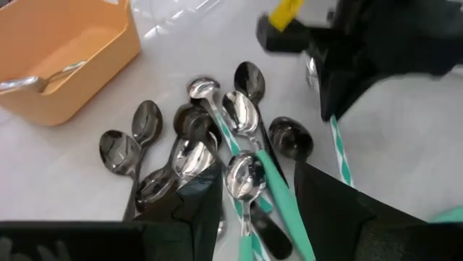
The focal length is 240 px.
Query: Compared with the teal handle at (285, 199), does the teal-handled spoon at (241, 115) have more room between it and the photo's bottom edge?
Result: yes
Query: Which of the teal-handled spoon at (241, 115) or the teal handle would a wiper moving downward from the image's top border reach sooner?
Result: the teal-handled spoon
